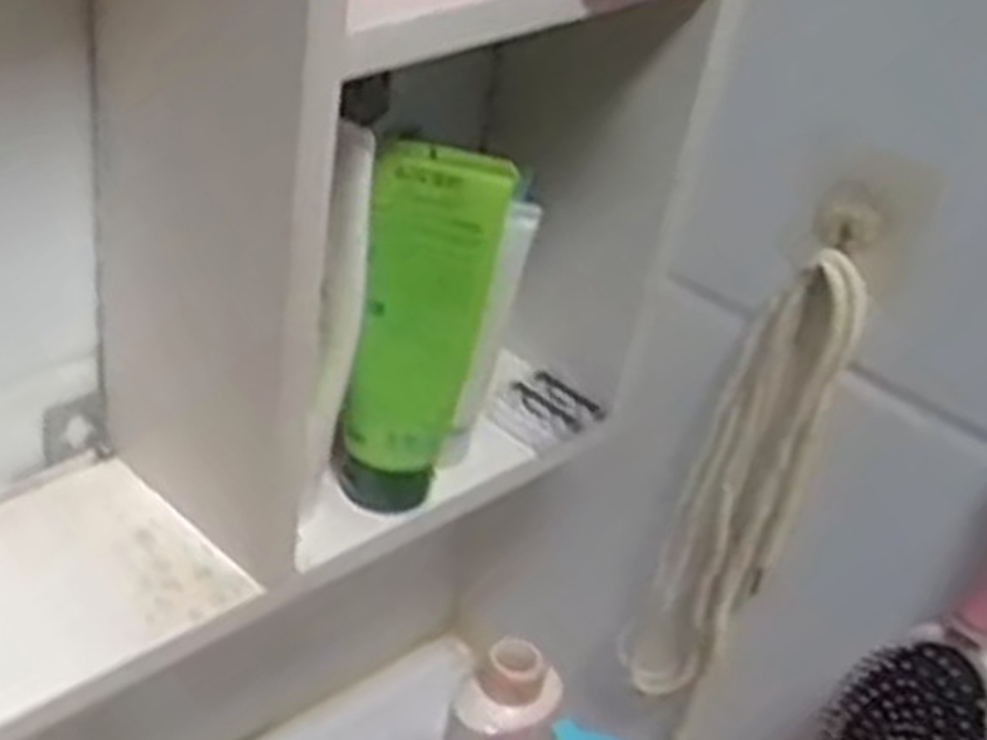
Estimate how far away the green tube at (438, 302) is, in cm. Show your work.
Endpoints: (452, 146), (373, 511)
Physical span ≈ 14.1 cm
Span in pixels = √((452 − 373)² + (511 − 146)²) = 373 px
Focal length ≈ 1370 px
Depth = focal length × physical span / span in pixels = 1370 × 14.1 / 373 = 51.8 cm
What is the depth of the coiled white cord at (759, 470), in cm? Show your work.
Endpoints: (832, 248), (663, 695)
Physical span ≈ 22.9 cm
Span in pixels = √((832 − 663)² + (695 − 248)²) = 478 px
Depth = focal length × physical span / span in pixels = 1370 × 22.9 / 478 = 65.6 cm
